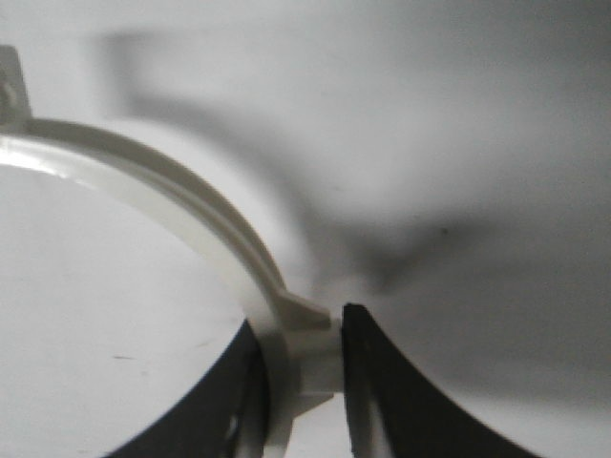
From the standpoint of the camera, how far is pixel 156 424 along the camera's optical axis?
6.9cm

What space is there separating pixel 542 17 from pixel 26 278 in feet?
0.54

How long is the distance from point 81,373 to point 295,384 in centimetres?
10.6

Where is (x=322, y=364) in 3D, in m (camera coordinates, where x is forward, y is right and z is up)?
(0.098, 0.004, -0.030)

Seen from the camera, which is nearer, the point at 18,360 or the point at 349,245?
the point at 349,245

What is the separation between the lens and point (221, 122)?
0.12 m

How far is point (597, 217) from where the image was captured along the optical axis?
116 millimetres

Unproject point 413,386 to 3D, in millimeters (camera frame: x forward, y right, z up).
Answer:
(77, 18, -28)

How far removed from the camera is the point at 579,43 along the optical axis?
0.337 feet

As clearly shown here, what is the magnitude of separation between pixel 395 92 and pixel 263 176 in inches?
1.60

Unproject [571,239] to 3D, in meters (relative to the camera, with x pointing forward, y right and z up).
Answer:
(0.119, 0.067, -0.005)

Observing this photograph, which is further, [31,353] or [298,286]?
[31,353]

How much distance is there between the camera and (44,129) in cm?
9.5

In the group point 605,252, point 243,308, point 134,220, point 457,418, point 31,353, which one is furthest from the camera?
point 31,353

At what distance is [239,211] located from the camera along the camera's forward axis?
4.76 inches

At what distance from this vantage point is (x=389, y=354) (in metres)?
0.09

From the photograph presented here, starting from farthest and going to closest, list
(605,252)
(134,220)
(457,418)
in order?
(134,220)
(605,252)
(457,418)

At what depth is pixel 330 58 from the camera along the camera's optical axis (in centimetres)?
11.1

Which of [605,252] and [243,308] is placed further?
[605,252]

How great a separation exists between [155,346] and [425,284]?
3.53 inches

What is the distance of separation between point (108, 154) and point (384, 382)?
6.6cm

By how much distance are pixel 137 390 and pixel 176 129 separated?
0.314 feet

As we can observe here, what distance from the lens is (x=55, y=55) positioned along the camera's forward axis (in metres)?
0.12
